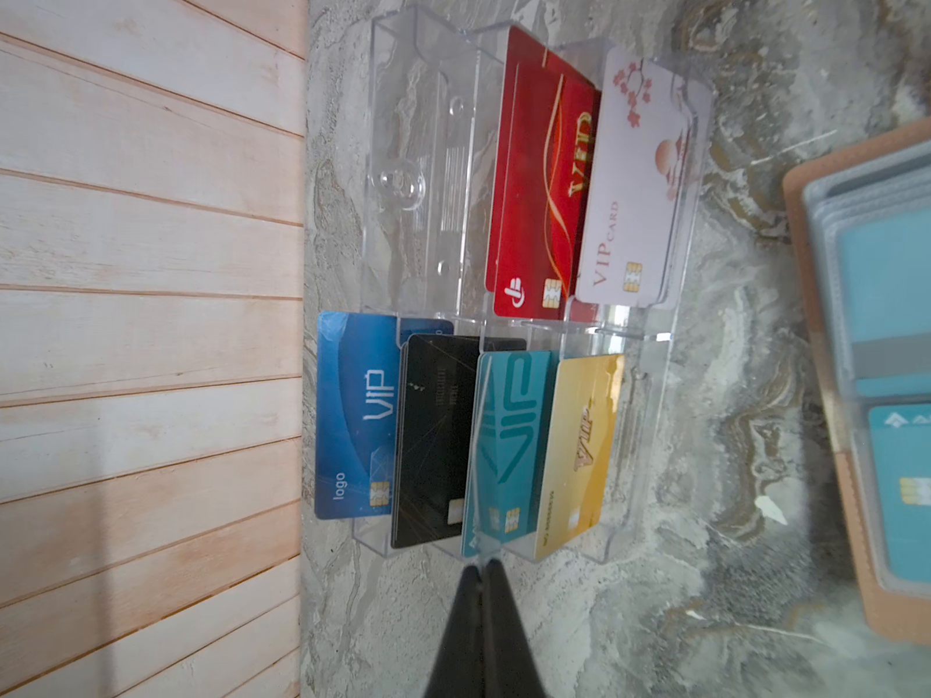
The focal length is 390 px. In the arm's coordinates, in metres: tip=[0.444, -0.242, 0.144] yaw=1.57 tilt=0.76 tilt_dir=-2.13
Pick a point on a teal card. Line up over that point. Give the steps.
Teal card: at (514, 374)
Spot straight below the gripper: (641, 449)
Gap right in the picture ≈ -0.037 m
Gap up in the picture ≈ 0.038 m
Picture right, in the arm's axes = (cos(yaw), sin(yaw)) = (cos(1.57), sin(1.57)) = (0.001, 1.000)
Picture up, in the arm's axes = (-sin(yaw), cos(yaw)) = (-1.000, 0.001)
Move = gap right × picture right + gap up × picture up = -0.037 × (0.001, 1.000) + 0.038 × (-1.000, 0.001) = (-0.038, -0.037) m
Goal = tip + move = (0.444, -0.242) + (-0.038, -0.037) = (0.406, -0.279) m
Length of the move = √((-0.038)² + (-0.037)²) = 0.053 m
Lined up before the move (within 0.02 m)? 0.053 ≥ 0.02, so no
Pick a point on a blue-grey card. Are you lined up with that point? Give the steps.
Blue-grey card: at (359, 340)
Spot straight below the gripper: (641, 449)
Gap right in the picture ≈ -0.085 m
Gap up in the picture ≈ 0.051 m
Picture right, in the arm's axes = (cos(yaw), sin(yaw)) = (cos(1.57), sin(1.57)) = (0.001, 1.000)
Picture up, in the arm's axes = (-sin(yaw), cos(yaw)) = (-1.000, 0.001)
Move = gap right × picture right + gap up × picture up = -0.085 × (0.001, 1.000) + 0.051 × (-1.000, 0.001) = (-0.051, -0.085) m
Goal = tip + move = (0.444, -0.242) + (-0.051, -0.085) = (0.393, -0.327) m
Length of the move = √((-0.051)² + (-0.085)²) = 0.099 m
Lined up (within 0.02 m)? 0.099 ≥ 0.02, so no
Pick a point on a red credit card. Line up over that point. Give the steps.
Red credit card: at (553, 110)
Spot straight below the gripper: (641, 449)
Gap right in the picture ≈ -0.020 m
Gap up in the picture ≈ 0.133 m
Picture right, in the arm's axes = (cos(yaw), sin(yaw)) = (cos(1.57), sin(1.57)) = (0.001, 1.000)
Picture up, in the arm's axes = (-sin(yaw), cos(yaw)) = (-1.000, 0.001)
Move = gap right × picture right + gap up × picture up = -0.020 × (0.001, 1.000) + 0.133 × (-1.000, 0.001) = (-0.133, -0.020) m
Goal = tip + move = (0.444, -0.242) + (-0.133, -0.020) = (0.311, -0.262) m
Length of the move = √((-0.133)² + (-0.020)²) = 0.134 m
Lined up before the move (within 0.02 m)? 0.134 ≥ 0.02, so no
